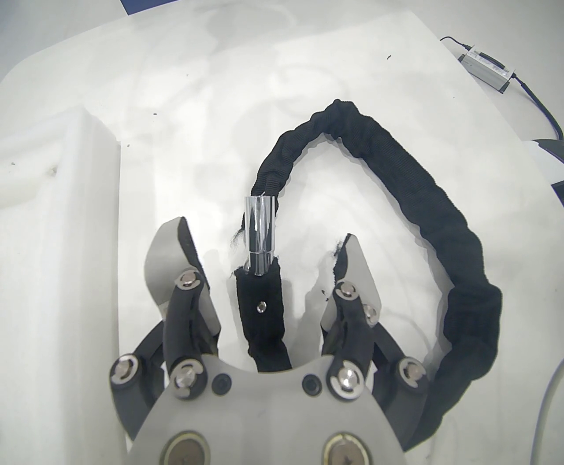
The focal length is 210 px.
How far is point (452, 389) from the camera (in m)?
0.107
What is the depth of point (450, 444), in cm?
11.6
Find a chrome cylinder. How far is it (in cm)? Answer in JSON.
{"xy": [261, 236], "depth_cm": 13.1}
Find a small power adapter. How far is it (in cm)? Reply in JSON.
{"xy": [484, 66], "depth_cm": 92.7}
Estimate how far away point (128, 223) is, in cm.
18.1
